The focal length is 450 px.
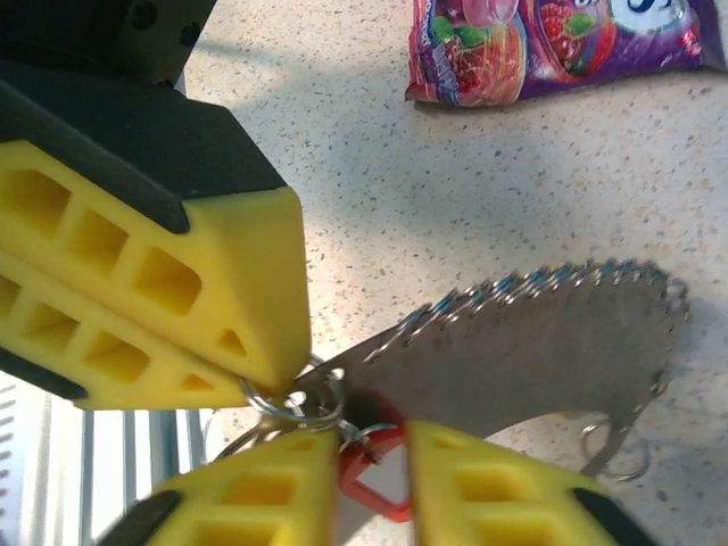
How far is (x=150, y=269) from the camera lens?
74 mm

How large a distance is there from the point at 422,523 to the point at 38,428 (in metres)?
0.304

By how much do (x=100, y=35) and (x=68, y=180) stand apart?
0.149 ft

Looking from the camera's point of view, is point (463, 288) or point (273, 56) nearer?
point (463, 288)

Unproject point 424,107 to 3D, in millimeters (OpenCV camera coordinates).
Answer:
(37, -106, 276)

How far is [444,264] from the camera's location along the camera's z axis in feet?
0.766

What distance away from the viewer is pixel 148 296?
7.5 cm

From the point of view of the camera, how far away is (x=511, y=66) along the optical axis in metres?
0.238

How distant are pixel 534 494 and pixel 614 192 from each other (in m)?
0.199

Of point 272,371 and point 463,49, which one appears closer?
point 272,371

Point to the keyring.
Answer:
(332, 400)

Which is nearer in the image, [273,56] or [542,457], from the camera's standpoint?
[542,457]

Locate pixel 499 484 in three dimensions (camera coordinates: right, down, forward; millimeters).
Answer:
(22, 34, 72)

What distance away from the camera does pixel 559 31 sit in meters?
0.231

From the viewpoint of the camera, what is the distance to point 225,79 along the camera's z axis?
34.7 centimetres

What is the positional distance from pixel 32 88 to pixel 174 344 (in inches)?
1.74

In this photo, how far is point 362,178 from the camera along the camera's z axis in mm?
270

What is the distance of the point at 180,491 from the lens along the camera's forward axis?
64 millimetres
